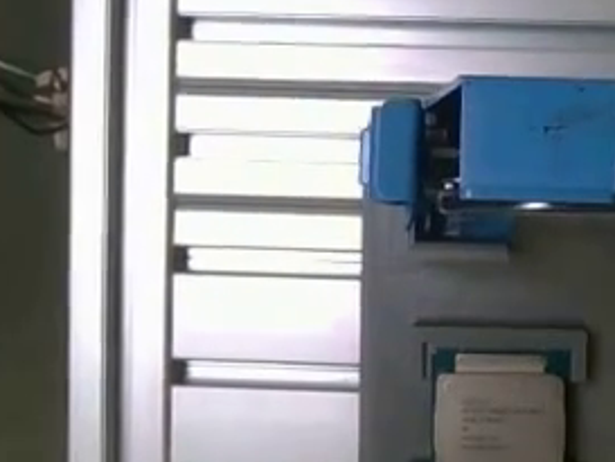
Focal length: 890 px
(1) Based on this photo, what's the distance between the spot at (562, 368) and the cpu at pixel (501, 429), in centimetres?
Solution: Approximately 2.8 cm.
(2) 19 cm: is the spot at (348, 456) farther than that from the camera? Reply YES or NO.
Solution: YES.
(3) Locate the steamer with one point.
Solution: I'd need a view that shows the steamer, and this one doesn't.
